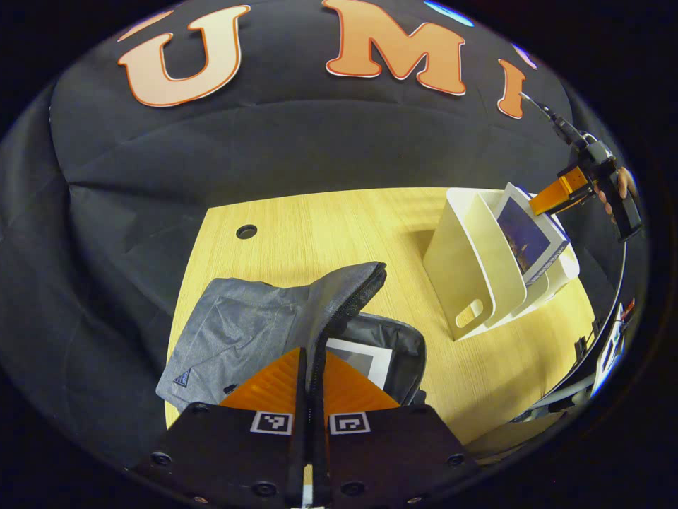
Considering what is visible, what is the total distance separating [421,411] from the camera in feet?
0.213

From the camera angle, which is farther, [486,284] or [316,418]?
[486,284]

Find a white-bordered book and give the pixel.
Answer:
(364, 360)

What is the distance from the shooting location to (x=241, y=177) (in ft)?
1.814

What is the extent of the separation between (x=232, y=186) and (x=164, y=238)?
338mm

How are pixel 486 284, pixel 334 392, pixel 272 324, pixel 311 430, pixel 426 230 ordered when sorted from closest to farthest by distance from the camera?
pixel 311 430, pixel 334 392, pixel 486 284, pixel 272 324, pixel 426 230

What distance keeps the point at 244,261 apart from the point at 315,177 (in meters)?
0.334

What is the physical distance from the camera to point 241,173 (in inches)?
21.30

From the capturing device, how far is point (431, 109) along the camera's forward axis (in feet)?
1.495

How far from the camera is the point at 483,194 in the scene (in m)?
0.394

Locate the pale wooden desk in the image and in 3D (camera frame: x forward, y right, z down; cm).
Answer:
(314, 233), at (55.5, -6.0, -5.9)

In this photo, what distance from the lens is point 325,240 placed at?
539 millimetres

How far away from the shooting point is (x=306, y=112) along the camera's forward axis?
0.428 meters

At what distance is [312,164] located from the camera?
57.2 centimetres

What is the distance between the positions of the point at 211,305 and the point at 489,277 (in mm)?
540

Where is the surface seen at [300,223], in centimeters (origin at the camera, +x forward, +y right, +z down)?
(58.0, -9.9, -9.2)

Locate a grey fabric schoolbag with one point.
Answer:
[251,333]

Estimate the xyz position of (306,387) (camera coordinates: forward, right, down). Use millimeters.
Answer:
(91, -13, 72)

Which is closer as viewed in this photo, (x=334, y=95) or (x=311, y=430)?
(x=311, y=430)

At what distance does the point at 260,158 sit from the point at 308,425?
0.610 metres
